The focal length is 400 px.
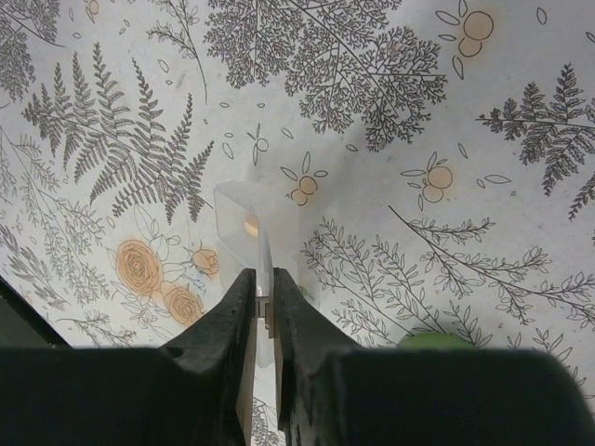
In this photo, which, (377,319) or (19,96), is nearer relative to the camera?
(377,319)

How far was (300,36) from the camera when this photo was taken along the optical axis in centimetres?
18.6

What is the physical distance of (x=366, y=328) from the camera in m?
0.211

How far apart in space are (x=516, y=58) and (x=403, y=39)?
0.043 metres

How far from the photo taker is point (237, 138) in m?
0.211

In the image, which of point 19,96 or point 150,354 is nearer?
point 150,354

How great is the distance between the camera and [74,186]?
266mm

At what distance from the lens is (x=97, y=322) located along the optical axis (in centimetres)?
29.2

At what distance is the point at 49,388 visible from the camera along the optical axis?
31 millimetres

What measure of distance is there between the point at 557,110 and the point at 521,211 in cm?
4.1

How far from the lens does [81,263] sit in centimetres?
28.2

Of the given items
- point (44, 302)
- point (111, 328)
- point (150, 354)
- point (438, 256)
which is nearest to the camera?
point (150, 354)

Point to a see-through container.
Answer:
(239, 218)

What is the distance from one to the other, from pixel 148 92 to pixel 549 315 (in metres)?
0.228

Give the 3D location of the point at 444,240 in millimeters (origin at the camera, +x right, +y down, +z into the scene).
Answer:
(66, 8, 186)

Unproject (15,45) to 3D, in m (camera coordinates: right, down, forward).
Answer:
(-0.189, -0.119, 0.254)

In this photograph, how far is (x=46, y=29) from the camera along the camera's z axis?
24.1cm

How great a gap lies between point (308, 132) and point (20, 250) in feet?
0.861
